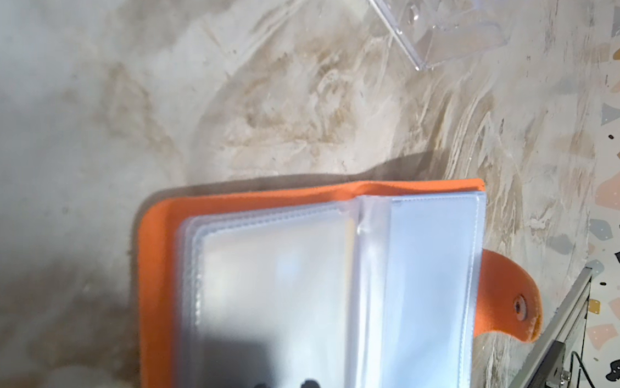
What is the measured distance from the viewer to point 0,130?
59 millimetres

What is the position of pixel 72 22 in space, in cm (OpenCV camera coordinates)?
(-4.3, -2.9, 6.5)

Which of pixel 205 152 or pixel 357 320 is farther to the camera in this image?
pixel 357 320

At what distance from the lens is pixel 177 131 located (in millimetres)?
81

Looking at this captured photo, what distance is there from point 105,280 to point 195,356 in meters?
0.026

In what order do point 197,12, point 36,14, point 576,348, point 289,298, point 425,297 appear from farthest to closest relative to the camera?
point 576,348 → point 425,297 → point 289,298 → point 197,12 → point 36,14

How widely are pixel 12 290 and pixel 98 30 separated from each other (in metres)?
0.047

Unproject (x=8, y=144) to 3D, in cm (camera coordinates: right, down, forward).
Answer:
(-5.1, -0.8, 6.0)

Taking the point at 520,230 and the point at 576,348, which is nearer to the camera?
the point at 520,230

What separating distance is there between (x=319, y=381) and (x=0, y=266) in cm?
8.9

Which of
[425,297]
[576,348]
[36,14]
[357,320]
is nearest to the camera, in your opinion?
[36,14]

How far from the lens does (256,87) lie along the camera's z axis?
0.317 ft

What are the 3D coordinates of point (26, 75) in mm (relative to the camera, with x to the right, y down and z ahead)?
(-49, -19, 60)

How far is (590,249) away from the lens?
23.98 inches

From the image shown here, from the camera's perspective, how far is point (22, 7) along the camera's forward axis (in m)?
0.059

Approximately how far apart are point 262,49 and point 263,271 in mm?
54

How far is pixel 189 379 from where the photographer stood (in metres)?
0.084

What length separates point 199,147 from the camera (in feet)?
0.282

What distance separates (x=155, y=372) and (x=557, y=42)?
36.2 centimetres

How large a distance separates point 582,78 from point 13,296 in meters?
0.484

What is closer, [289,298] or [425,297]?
[289,298]

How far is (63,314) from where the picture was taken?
0.223 ft

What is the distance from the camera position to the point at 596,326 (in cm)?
62.1
